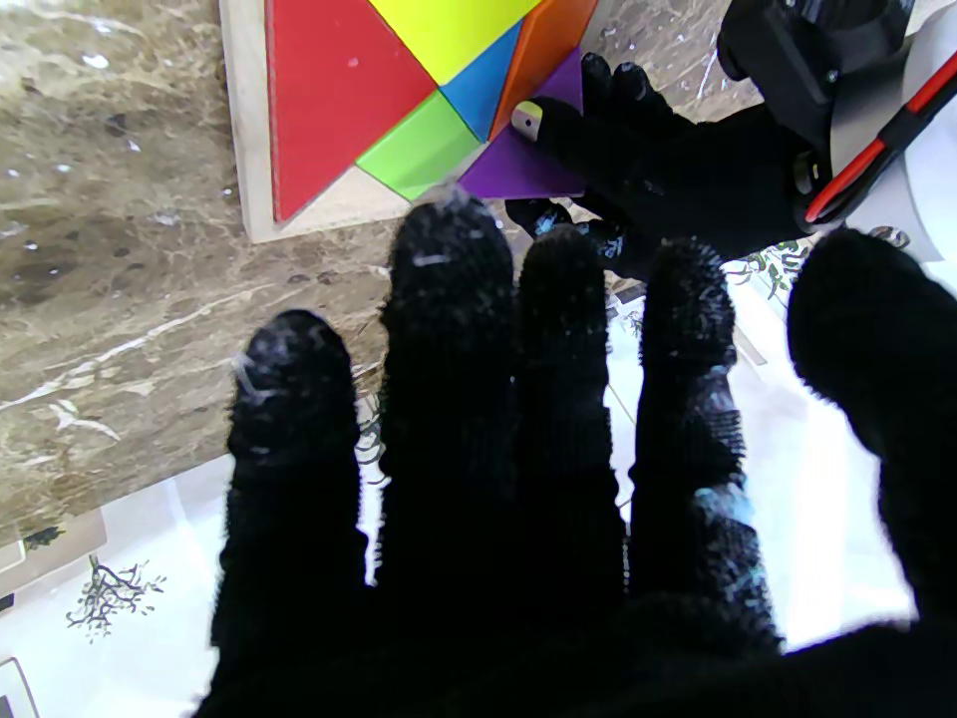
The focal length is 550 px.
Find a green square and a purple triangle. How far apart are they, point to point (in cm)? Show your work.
Green square: pixel (426, 146), depth ~ 25.7 cm
Purple triangle: pixel (513, 173), depth ~ 23.9 cm
Offset in the image plane ~ 4.6 cm
Depth offset = 25.7 - 23.9 = 1.8 cm
Straight-line distance = sqrt(offset in the image plane**2 + depth offset**2) = sqrt(4.6**2 + 1.8**2) = 4.9 cm
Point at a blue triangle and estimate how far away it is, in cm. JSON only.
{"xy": [474, 91], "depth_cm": 24.2}
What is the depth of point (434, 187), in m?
0.285
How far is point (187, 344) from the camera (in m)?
0.310
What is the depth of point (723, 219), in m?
0.207
